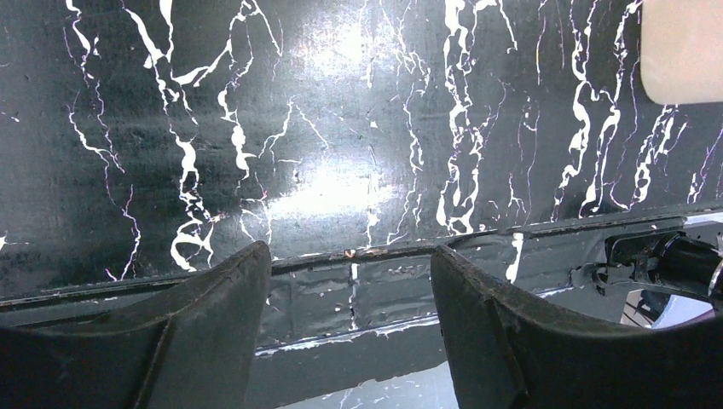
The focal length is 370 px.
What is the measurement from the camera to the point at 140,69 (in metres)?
0.216

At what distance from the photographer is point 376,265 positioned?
12.12 inches

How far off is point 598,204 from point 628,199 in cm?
4.5

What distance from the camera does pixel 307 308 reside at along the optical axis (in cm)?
29.5

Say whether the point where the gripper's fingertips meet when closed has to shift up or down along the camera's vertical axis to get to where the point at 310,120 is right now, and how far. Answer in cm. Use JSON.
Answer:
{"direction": "up", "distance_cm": 7.9}

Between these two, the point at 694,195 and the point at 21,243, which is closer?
the point at 21,243

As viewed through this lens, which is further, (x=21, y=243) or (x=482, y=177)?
(x=482, y=177)

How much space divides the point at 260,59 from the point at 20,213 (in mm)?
170

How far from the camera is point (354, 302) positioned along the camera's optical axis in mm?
309

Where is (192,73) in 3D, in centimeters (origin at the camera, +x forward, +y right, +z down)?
(22.7, -10.1, -8.3)

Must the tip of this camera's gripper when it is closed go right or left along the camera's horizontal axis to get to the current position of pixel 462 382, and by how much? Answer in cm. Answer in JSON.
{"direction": "right", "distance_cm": 3.4}

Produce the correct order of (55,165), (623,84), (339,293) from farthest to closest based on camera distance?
(623,84) → (339,293) → (55,165)

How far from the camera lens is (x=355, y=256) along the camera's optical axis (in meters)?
0.299

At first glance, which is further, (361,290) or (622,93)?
(622,93)

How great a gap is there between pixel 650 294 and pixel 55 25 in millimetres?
632

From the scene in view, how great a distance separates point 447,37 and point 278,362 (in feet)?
0.943

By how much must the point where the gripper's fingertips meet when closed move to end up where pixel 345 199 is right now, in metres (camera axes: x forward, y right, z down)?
(0.133, -0.005, -0.024)

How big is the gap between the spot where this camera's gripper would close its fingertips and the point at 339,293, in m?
0.162

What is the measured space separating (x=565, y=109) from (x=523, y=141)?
0.054 metres

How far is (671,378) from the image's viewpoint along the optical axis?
0.137ft

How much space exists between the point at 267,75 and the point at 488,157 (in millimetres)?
194

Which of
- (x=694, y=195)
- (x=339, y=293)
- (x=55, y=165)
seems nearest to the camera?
(x=55, y=165)

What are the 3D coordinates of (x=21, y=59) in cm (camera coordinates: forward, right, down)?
(19.7, -18.0, -8.1)

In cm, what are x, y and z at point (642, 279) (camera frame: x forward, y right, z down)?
(42.1, 33.3, 8.3)

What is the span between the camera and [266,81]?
24.3cm

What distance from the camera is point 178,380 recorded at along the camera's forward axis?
75mm

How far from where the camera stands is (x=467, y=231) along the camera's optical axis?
331 millimetres
